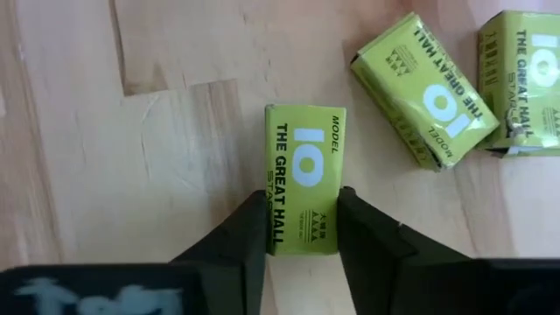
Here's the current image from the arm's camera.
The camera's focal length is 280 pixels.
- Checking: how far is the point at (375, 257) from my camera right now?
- About 7 cm from the camera.
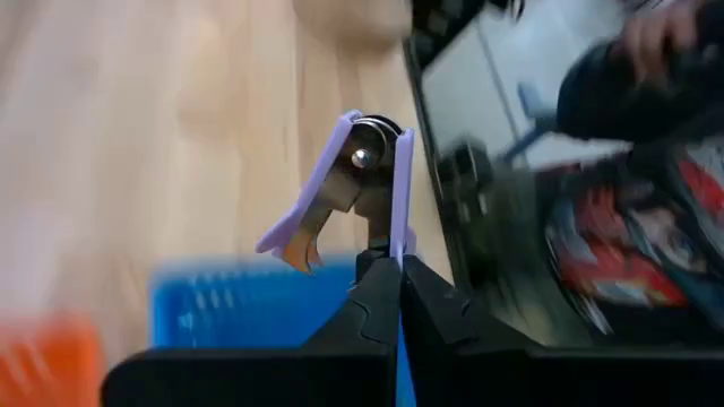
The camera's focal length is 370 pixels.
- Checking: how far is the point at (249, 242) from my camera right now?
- About 24 cm from the camera.
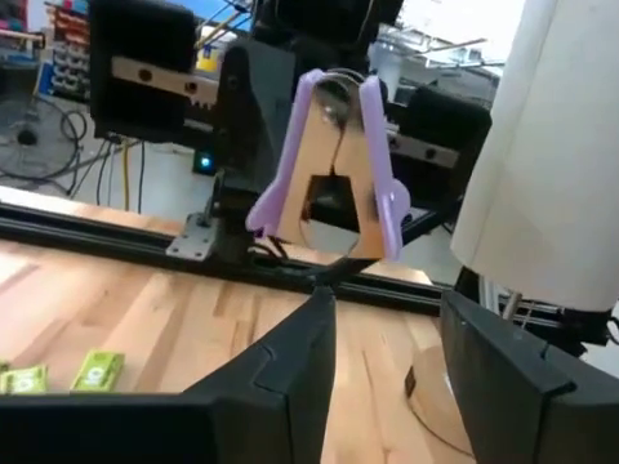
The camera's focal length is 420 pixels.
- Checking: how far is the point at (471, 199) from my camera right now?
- About 36 cm from the camera.
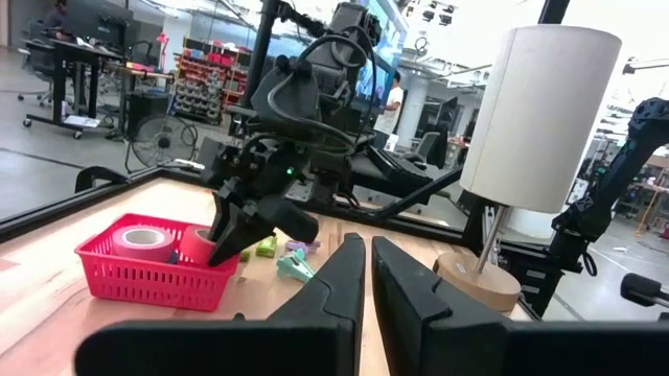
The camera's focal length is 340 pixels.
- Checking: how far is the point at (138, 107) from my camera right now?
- About 324 cm from the camera.
